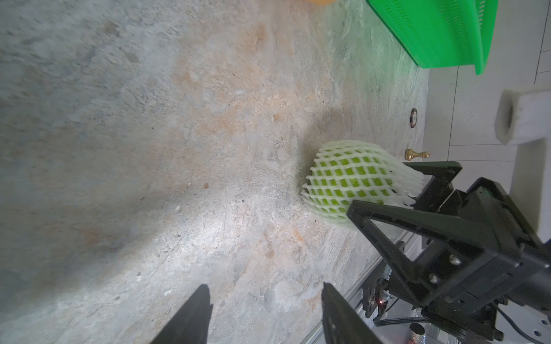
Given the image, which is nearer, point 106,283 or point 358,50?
point 106,283

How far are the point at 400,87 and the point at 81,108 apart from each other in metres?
0.454

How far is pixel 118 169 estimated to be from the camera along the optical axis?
10.6 centimetres

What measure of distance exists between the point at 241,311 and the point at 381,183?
166mm

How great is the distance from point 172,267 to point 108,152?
78 millimetres

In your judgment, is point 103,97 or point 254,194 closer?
point 103,97

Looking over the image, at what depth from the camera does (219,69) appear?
0.136 metres

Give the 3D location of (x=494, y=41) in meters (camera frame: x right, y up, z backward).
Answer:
(0.501, 0.289, -0.427)

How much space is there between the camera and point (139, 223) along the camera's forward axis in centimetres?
11.5

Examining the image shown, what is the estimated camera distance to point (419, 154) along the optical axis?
0.417 meters

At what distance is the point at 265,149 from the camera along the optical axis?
0.171 meters

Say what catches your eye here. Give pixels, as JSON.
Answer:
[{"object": "foam net", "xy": [351, 181]}]

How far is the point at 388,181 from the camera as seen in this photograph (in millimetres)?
172

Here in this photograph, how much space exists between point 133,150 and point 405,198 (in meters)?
0.208

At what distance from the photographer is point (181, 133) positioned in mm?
125

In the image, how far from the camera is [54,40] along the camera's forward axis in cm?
8.6

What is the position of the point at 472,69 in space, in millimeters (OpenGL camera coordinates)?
(489, 249, -460)

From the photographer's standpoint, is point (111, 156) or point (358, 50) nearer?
point (111, 156)
